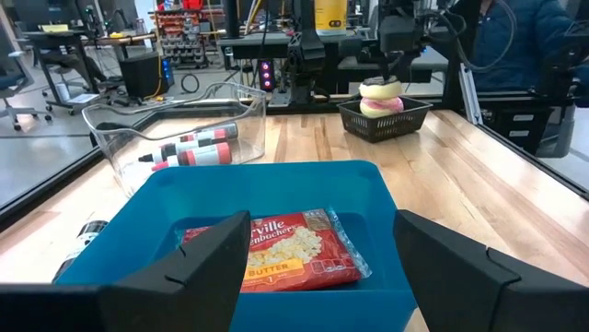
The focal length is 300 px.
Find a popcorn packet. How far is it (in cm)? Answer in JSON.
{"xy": [304, 256], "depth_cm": 27.9}
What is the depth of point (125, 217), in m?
0.279
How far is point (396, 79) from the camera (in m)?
0.530
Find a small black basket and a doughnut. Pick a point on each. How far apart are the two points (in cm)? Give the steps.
Small black basket: at (377, 129), depth: about 54.6 cm
Doughnut: at (375, 109), depth: about 55.3 cm
Offset across the image: about 3.9 cm
Depth offset = 55.3 - 54.6 = 0.7 cm
Straight-line distance = sqrt(offset across the image^2 + depth offset^2) = sqrt(3.9^2 + 0.7^2) = 4.0 cm
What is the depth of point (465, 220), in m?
0.345
